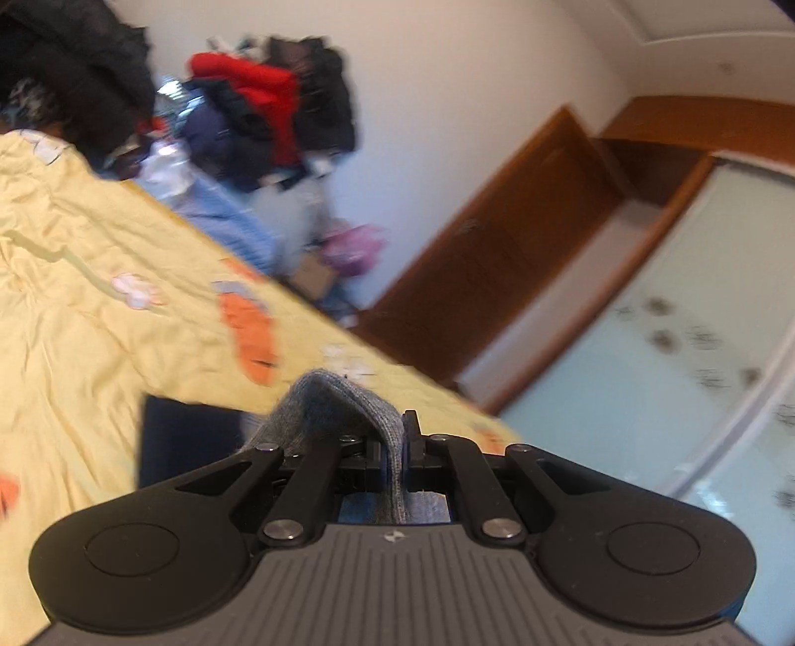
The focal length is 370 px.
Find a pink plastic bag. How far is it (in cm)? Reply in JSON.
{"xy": [352, 250], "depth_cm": 198.7}
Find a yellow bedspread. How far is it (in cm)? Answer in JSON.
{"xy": [112, 290], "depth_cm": 28.9}
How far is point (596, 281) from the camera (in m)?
2.299
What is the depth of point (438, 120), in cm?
202.9
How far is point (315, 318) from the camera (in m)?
0.628
